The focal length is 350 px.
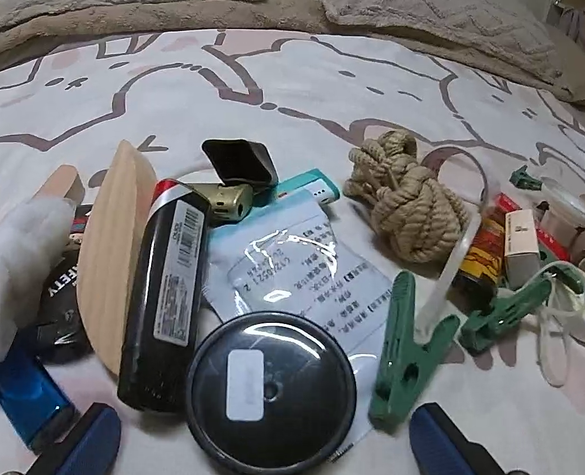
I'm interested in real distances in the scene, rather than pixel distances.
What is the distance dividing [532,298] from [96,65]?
0.466 metres

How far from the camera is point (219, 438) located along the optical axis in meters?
0.075

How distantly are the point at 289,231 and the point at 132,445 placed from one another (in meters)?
0.094

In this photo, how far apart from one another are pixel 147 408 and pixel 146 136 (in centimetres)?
18.6

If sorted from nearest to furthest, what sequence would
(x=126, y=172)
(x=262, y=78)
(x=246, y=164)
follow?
1. (x=126, y=172)
2. (x=246, y=164)
3. (x=262, y=78)

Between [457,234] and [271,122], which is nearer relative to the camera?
[457,234]

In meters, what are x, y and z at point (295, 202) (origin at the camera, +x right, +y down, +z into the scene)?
(0.001, -0.015, 0.147)

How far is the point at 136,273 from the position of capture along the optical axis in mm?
100

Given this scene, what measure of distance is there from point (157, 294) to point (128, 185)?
52 mm

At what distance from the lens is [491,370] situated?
115 mm

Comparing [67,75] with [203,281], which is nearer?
[203,281]

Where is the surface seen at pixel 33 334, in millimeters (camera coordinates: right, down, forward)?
(-93, 30, 96)

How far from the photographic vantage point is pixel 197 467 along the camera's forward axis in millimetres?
80

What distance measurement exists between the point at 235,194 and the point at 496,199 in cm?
12.9

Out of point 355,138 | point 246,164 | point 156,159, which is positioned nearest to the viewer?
point 246,164

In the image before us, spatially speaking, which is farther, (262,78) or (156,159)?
(262,78)

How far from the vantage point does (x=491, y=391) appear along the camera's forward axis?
0.108 metres

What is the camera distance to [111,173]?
128 millimetres

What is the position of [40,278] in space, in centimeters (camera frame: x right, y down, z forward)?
(-9.2, 1.1, 10.3)

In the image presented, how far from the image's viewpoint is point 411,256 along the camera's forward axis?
146 millimetres

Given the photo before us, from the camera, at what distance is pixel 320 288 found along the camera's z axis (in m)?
0.118

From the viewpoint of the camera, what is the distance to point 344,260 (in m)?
0.125
